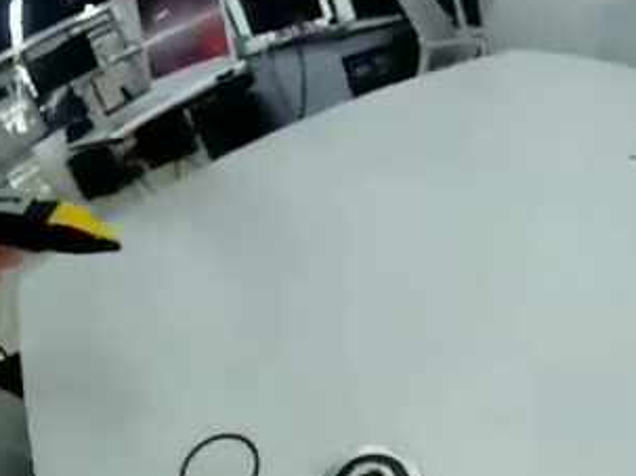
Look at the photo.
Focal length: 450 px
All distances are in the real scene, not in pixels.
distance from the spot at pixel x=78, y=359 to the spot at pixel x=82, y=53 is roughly 351 centimetres
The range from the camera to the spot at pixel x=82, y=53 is 296 centimetres.
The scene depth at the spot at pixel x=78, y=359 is 30 centimetres.
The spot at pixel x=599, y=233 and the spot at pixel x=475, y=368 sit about 17 centimetres from each other.
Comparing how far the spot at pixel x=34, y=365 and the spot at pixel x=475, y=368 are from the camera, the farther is the spot at pixel x=34, y=365.
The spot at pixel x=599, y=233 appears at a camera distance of 29 centimetres.
